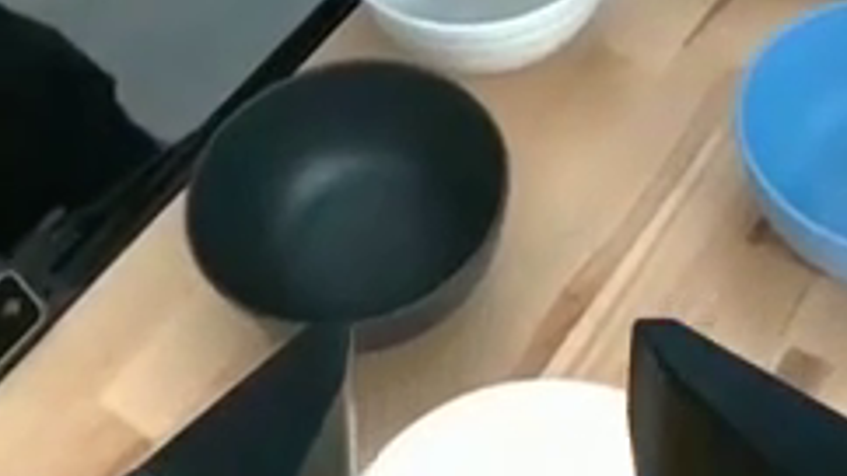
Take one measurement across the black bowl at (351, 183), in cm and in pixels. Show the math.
Actual size: about 14.8 cm
Edge pixels: (203, 154), (496, 237)
Apparent size = sqrt((496 - 203)^2 + (237 - 154)^2) = 305 px
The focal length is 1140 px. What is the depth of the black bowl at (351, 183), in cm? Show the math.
Distance from the camera = focal length * actual size / apparent size = 1140 * 14.8 / 305 = 55.3 cm
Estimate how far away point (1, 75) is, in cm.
99.8
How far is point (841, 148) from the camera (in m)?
0.561
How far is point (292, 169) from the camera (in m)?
0.574
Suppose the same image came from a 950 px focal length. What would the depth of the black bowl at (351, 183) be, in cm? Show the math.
Distance from the camera = focal length * actual size / apparent size = 950 * 14.8 / 305 = 46.1 cm
